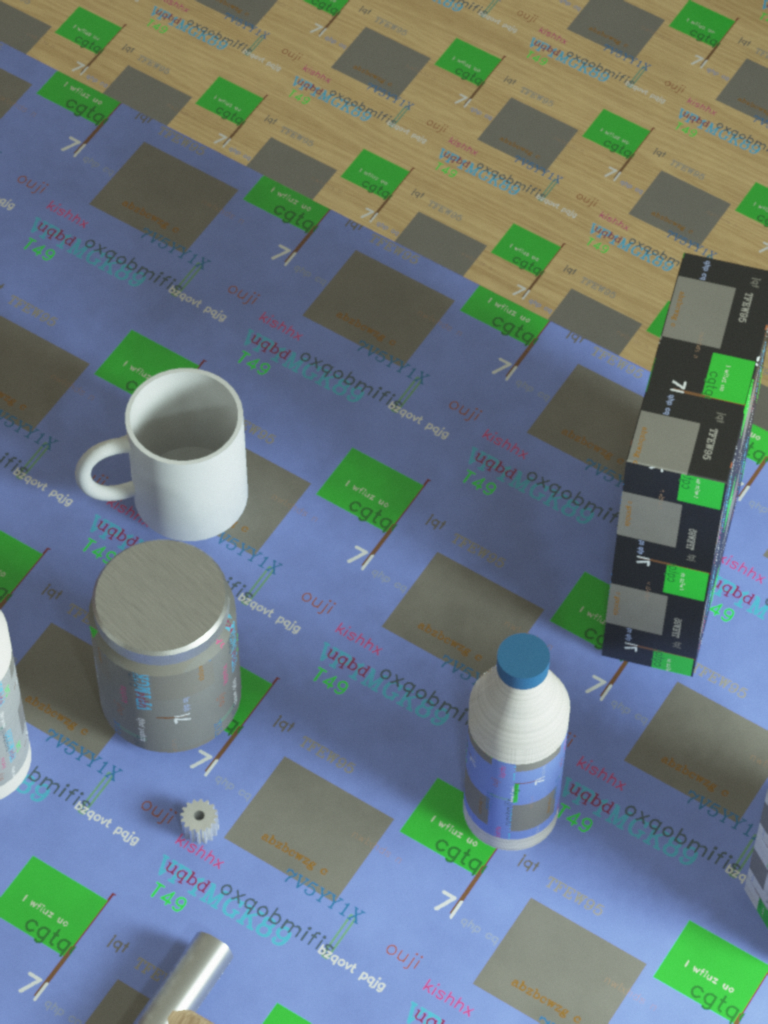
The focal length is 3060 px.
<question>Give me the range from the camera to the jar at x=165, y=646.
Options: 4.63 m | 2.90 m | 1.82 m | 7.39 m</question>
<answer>1.82 m</answer>
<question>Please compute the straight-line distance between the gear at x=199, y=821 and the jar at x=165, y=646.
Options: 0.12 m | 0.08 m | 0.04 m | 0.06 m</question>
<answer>0.12 m</answer>
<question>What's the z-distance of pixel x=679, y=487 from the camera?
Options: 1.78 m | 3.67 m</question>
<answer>1.78 m</answer>
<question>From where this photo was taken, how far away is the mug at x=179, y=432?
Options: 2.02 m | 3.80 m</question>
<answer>2.02 m</answer>
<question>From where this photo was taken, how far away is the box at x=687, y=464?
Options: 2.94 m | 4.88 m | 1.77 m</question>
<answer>1.77 m</answer>
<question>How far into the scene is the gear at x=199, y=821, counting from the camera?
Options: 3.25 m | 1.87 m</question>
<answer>1.87 m</answer>
